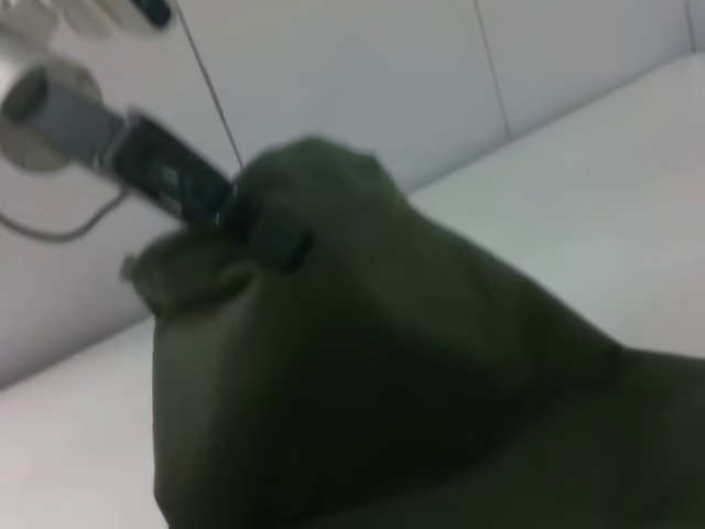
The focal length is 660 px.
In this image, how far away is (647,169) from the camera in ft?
2.171

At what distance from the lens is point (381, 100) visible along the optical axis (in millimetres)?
868

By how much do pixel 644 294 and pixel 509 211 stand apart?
0.858 feet

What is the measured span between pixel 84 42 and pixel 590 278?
21.79 inches

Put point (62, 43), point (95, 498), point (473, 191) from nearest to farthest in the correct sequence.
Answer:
1. point (95, 498)
2. point (62, 43)
3. point (473, 191)

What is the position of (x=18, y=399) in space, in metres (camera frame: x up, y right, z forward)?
(-0.127, -0.328, 0.649)

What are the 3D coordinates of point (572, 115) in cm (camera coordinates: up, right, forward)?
(22.6, 31.6, 99.6)

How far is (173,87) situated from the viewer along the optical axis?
0.747 meters

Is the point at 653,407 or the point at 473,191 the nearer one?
the point at 653,407

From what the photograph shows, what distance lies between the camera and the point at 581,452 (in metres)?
0.315

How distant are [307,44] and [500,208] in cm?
31.5

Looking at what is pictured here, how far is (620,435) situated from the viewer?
31.7 cm

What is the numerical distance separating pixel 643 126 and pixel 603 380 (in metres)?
0.552

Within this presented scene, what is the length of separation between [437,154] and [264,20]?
29.1 centimetres

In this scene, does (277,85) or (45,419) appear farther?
(277,85)

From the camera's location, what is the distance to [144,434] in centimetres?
49.1

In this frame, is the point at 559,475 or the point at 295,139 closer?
the point at 559,475

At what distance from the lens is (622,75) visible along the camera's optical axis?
105.8 centimetres

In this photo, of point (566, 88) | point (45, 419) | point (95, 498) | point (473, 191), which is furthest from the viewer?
point (566, 88)

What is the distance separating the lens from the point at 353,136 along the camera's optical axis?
0.857 m

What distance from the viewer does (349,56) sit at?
83.8 centimetres

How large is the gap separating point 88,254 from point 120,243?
1.38 inches

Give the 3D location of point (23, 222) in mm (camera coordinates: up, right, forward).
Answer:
(48, -351, 706)
